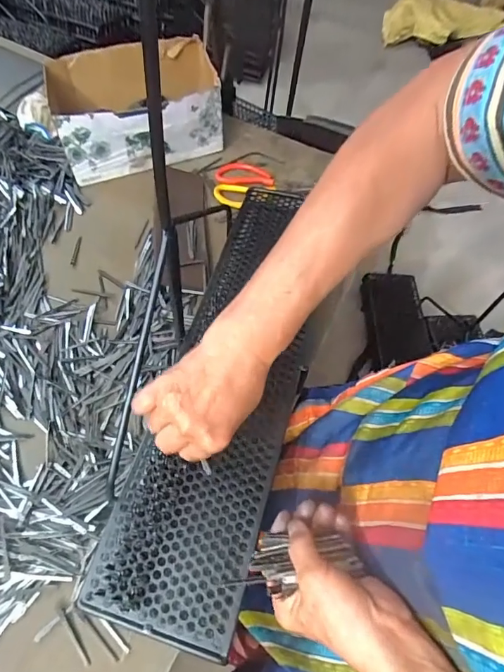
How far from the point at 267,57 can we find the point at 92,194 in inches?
59.36

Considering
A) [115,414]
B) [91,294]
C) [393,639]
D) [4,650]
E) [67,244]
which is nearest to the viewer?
[393,639]

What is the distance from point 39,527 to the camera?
0.415 m

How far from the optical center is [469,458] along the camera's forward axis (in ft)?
0.881

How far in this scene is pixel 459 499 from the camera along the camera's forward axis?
0.263 meters

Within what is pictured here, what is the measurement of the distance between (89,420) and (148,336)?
13.9 centimetres

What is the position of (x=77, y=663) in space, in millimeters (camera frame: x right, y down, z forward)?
(-173, 326, 362)

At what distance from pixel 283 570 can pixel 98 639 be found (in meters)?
0.225

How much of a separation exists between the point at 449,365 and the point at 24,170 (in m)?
0.767

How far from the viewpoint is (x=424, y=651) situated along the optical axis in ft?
0.874

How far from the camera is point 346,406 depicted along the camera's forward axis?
501 millimetres

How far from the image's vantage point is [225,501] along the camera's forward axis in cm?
40.0

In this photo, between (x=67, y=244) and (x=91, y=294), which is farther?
(x=67, y=244)

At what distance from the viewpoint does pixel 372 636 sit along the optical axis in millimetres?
263

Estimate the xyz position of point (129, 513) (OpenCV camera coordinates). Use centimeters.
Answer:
(-12.3, 17.7, 38.5)

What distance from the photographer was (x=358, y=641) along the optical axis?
10.45 inches

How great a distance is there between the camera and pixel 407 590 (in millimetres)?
292

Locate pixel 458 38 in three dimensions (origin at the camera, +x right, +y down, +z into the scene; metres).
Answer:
(0.766, -1.109, 1.835)

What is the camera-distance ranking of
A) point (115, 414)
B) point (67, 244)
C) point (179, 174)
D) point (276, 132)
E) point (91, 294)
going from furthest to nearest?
point (276, 132) > point (179, 174) > point (67, 244) > point (91, 294) > point (115, 414)

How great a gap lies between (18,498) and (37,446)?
0.220 feet

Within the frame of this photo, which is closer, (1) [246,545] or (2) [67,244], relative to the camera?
(1) [246,545]

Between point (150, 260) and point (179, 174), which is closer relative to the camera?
point (150, 260)

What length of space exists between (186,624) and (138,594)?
5.1cm
